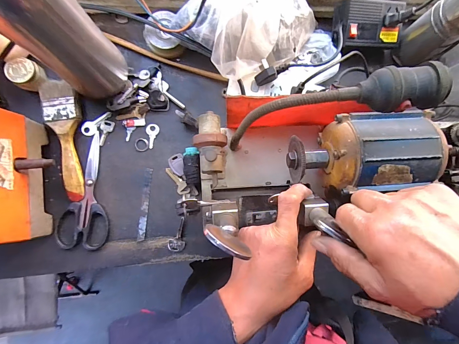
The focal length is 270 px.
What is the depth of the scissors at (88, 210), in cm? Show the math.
Edge pixels: (100, 131), (56, 242)
True span across the line of sight ~ 17.2 cm
Apparent span = sqrt((100 - 56)**2 + (242 - 131)**2) = 119 px
Distance from the camera = focal length * true span / apparent span = 270 * 17.2 / 119 = 39.0 cm
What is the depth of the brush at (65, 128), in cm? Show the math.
Edge pixels: (53, 79), (80, 201)
True span across the line of sight ~ 17.8 cm
Apparent span = sqrt((80 - 53)**2 + (201 - 79)**2) = 125 px
Distance from the camera = focal length * true span / apparent span = 270 * 17.8 / 125 = 38.4 cm
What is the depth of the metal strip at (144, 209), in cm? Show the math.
Edge pixels: (148, 168), (141, 242)
True span across the line of sight ~ 11.1 cm
Apparent span = sqrt((148 - 141)**2 + (242 - 168)**2) = 74 px
Distance from the camera = focal length * true span / apparent span = 270 * 11.1 / 74 = 40.5 cm
